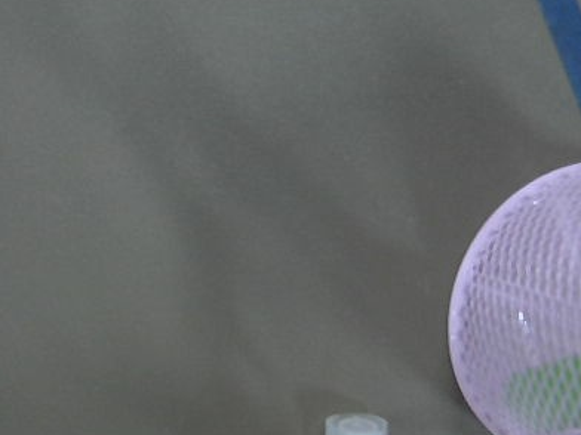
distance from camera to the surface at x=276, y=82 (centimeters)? About 16.9 centimeters from the camera.
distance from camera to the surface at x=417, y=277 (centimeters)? About 18.0 centimeters from the camera.
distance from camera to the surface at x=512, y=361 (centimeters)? About 15.5 centimeters from the camera.
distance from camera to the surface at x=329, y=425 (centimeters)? About 17.3 centimeters from the camera.
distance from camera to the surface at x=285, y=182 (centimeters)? About 17.1 centimeters from the camera.
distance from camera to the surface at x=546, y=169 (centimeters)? About 18.4 centimeters from the camera.
